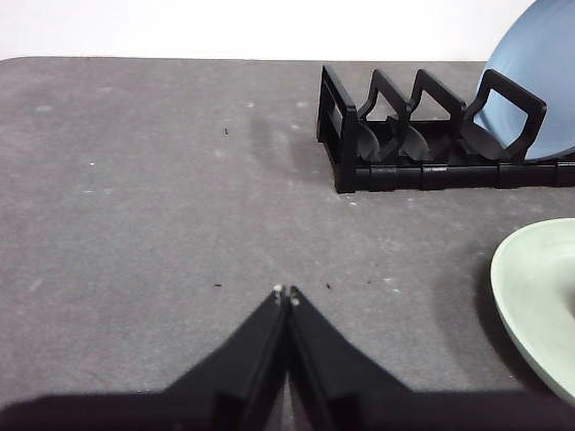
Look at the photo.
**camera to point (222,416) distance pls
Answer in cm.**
Roughly 5.9 cm.

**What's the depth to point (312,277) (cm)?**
Roughly 31.7 cm.

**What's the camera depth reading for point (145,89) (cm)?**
Roughly 60.9 cm.

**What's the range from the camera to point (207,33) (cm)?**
Roughly 72.4 cm.

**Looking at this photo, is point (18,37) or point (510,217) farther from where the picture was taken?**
Point (18,37).

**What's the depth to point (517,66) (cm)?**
Roughly 49.2 cm.

